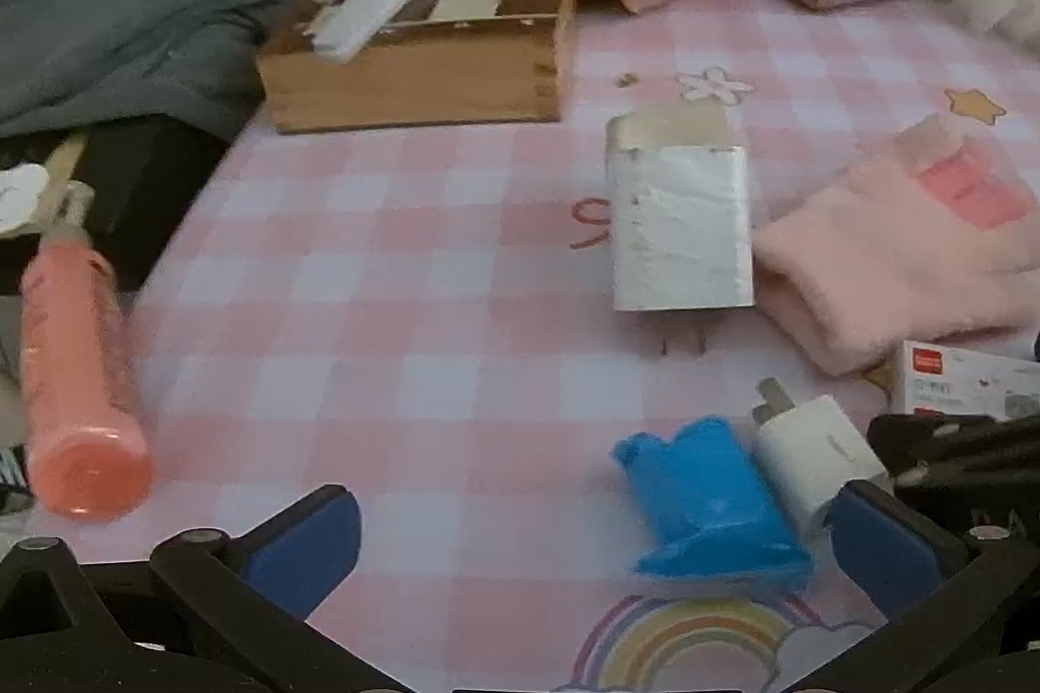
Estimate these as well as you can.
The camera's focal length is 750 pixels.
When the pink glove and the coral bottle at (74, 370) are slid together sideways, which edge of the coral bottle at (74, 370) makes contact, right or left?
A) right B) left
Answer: A) right
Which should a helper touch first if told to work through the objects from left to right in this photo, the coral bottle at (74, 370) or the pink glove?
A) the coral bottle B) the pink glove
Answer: A) the coral bottle
